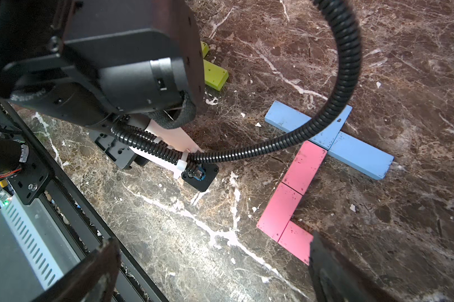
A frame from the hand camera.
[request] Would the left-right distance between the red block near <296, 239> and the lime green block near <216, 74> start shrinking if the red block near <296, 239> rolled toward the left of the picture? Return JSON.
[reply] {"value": "yes"}
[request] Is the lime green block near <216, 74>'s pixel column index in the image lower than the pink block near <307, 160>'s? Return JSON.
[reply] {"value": "yes"}
